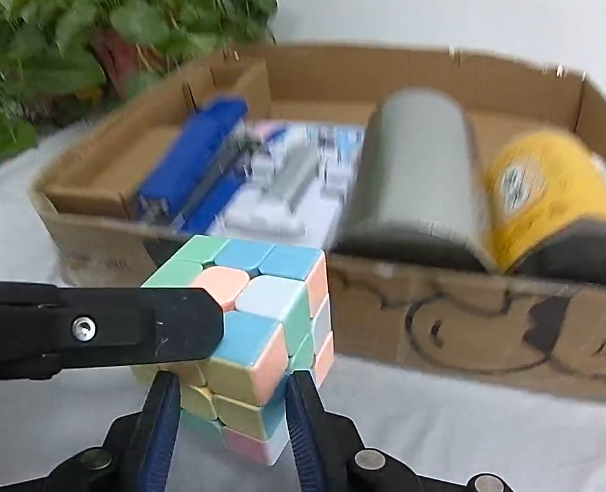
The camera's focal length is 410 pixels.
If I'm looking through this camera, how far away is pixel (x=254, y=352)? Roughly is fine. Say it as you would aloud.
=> Four inches.
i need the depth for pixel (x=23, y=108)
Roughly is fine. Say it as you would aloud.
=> Twenty inches.
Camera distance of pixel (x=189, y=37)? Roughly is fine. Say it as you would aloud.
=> Seventeen inches.
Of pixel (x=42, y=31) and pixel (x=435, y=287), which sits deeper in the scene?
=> Pixel (x=42, y=31).
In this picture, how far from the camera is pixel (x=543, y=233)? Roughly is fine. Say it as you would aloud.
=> Six inches.
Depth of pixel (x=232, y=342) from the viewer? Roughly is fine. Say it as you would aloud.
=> Five inches.
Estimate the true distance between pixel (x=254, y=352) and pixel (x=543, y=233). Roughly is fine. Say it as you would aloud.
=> Five inches.
